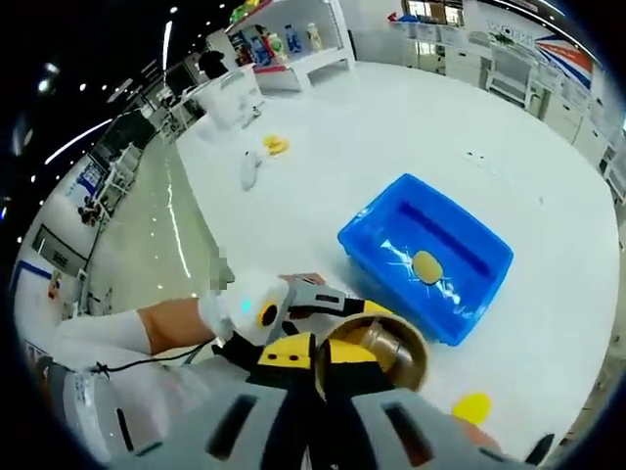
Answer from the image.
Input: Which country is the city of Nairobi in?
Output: Kenya
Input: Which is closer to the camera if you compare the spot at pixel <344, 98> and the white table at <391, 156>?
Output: white table at <391, 156>
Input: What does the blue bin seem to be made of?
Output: It seems to be made of shiny plastic.
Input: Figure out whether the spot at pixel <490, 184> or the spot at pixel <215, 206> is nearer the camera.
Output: spot at pixel <490, 184>
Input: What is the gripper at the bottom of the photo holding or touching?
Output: Its jaws seem to be at the rim of a round, brownish container, though it's hard to tell if they are gripping it.
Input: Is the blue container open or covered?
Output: The blue container is open at the top.
